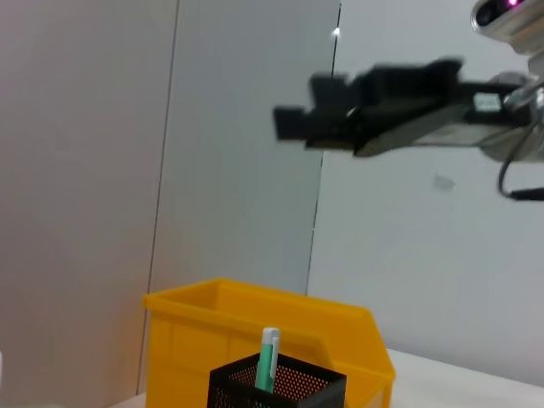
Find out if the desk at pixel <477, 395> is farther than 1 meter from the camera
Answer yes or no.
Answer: no
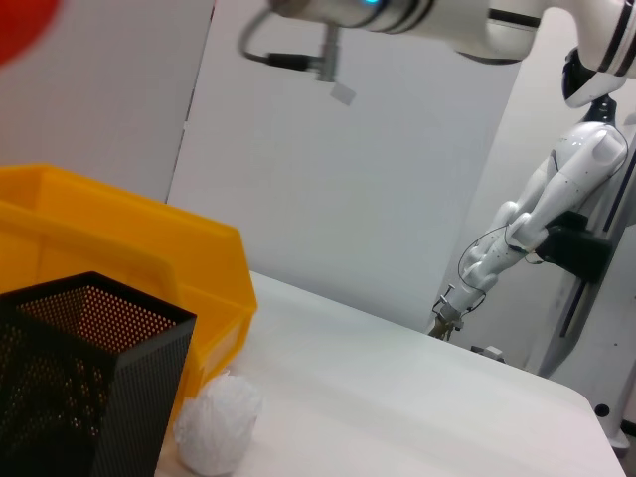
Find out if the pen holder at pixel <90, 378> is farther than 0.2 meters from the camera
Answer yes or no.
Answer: yes
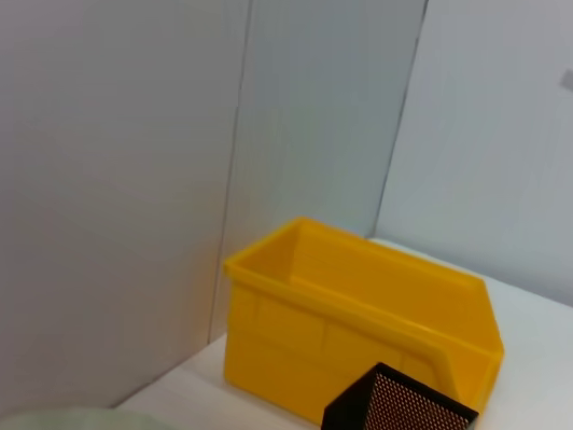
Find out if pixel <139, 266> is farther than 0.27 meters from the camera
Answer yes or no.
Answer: yes
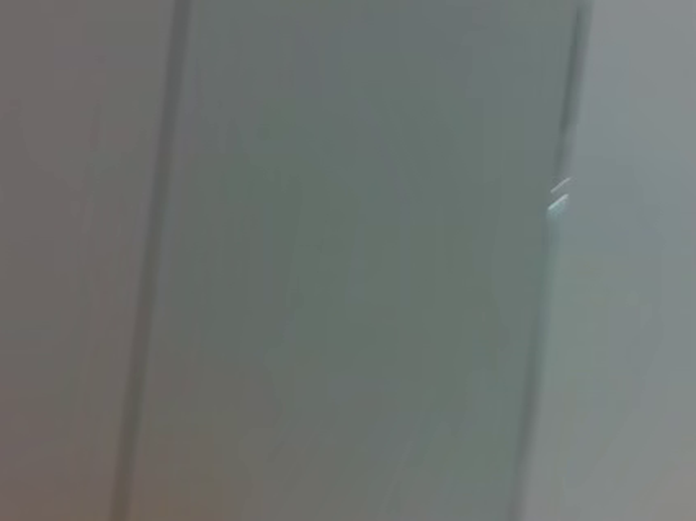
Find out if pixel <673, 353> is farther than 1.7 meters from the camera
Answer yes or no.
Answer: no
